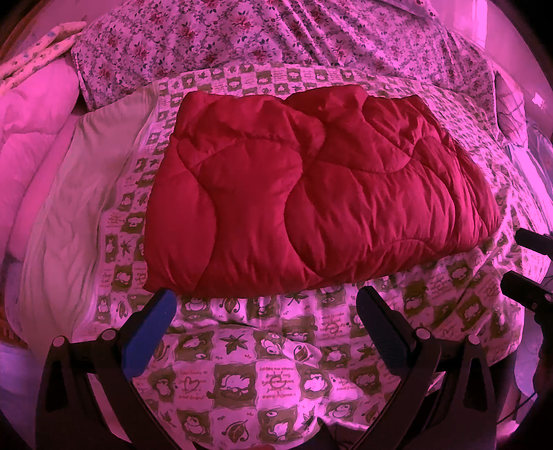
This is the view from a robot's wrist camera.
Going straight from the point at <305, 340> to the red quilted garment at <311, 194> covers 164 mm.
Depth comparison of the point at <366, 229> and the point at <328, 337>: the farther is the point at <328, 337>.
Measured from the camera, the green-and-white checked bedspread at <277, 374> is 162 mm away.
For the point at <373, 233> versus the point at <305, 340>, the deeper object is the point at <305, 340>.
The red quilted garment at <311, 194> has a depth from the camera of 189 mm.
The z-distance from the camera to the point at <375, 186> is 183 mm.
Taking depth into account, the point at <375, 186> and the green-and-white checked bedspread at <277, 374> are 198 mm apart.
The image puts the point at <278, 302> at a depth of 231 mm.
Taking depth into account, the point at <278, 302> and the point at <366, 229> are 126 mm apart.
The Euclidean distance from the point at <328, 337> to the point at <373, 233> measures 133 mm.
